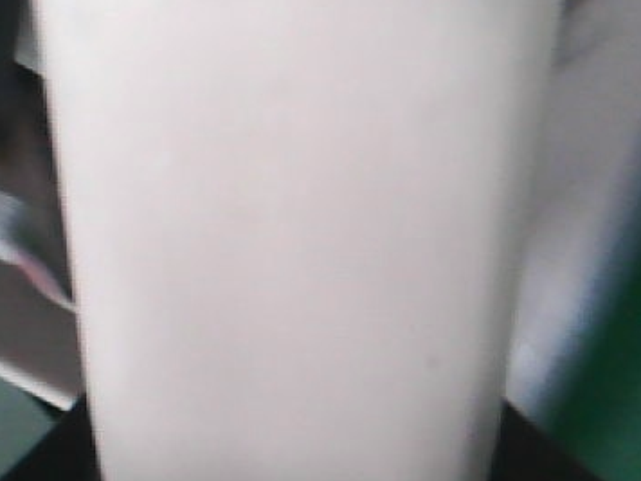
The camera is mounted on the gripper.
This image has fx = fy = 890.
distance camera the point at (395,45)
Give it in centimeters. Round it.
Answer: about 7 cm
Camera distance of the broom at (294,173)? Give it in centimeters. Round it.
Answer: about 7 cm
dist the broom at (294,173) to the point at (63,480)? Give it in centimeters. Round it.
Answer: about 4 cm
What's the distance between the point at (467,272) and the point at (456,474)? Give it in centimeters. Round it.
Answer: about 2 cm
Calculate the distance from the point at (279,316) to the point at (548,370). Give it in centimeters. Round it.
Answer: about 11 cm
